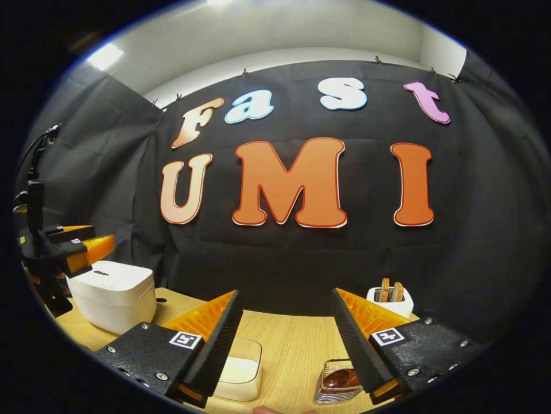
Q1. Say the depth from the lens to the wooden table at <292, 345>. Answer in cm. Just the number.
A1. 35

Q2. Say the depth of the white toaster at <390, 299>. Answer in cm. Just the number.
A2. 36

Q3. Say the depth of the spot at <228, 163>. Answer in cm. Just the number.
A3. 61

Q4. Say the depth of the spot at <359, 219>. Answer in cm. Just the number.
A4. 50

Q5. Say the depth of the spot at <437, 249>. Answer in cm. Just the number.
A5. 41

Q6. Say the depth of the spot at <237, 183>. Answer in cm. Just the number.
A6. 59

